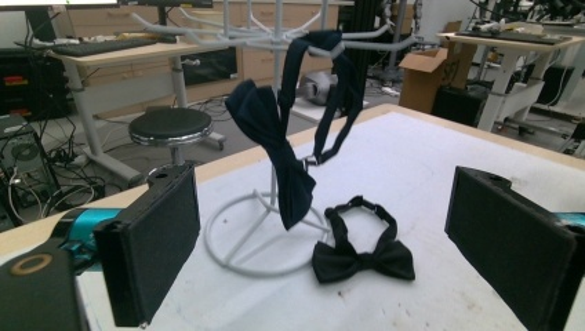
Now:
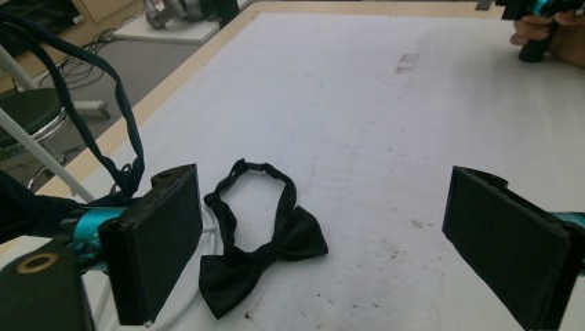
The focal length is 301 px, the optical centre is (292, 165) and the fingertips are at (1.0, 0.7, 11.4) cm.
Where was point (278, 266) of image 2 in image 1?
[372, 272]
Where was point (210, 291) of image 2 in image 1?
[319, 264]
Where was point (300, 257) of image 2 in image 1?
[391, 273]
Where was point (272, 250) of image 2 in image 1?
[372, 258]
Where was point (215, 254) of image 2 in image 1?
[327, 244]
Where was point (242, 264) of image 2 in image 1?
[349, 256]
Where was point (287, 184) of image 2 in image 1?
[391, 225]
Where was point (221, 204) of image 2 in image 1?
[338, 217]
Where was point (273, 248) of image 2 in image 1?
[374, 257]
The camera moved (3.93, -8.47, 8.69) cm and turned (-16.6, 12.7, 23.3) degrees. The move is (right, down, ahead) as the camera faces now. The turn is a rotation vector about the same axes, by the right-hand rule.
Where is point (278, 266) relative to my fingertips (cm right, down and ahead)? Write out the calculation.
In image 1: (372, 272)
Lens distortion: small
Without the rotation = (372, 272) rotated by (16.6, -12.7, -23.3) degrees = (319, 157)
Shift in y = 157 - 266 = -109 px
Pixels from centre = 157 - 165 = -8 px
Depth = (focal length × move down - pixels from centre × move ahead) / shift = (301 × (-8.47) - (-8) × 8.69) / (-109) = (-2549.47 - (-69.52)) / (-109) = -2479.95 / (-109) = 22.8 cm
Right of the camera = (x - centre x) × depth / focal length = (278 - 292) × 22.8 / 301 = -1.1 cm
Down from the camera = (y - centre y) × depth / focal length = (266 - 165) × 22.8 / 301 = 7.7 cm
Offset = (right, down, depth) - fingertips = (-1.1, 7.7, 22.8) - (1.0, 0.7, 11.4) = (-2.1, 7.0, 11.4) cm
Between the fingers? no
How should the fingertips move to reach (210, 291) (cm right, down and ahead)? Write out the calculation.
In image 1: (319, 264)
Lens distortion: small
Without the rotation = (319, 264) rotated by (16.6, -12.7, -23.3) degrees = (272, 171)
Shift in y = 171 - 291 = -120 px
Pixels from centre = 171 - 165 = 6 px
Depth = (focal length × move down - pixels from centre × move ahead) / shift = (301 × (-8.47) - 6 × 8.69) / (-120) = (-2549.47 - 52.14) / (-120) = -2601.61 / (-120) = 21.7 cm
Right of the camera = (x - centre x) × depth / focal length = (210 - 292) × 21.7 / 301 = -5.9 cm
Down from the camera = (y - centre y) × depth / focal length = (291 - 165) × 21.7 / 301 = 9.1 cm
Offset = (right, down, depth) - fingertips = (-5.9, 9.1, 21.7) - (1.0, 0.7, 11.4) = (-6.9, 8.4, 10.3) cm
Between the fingers? no
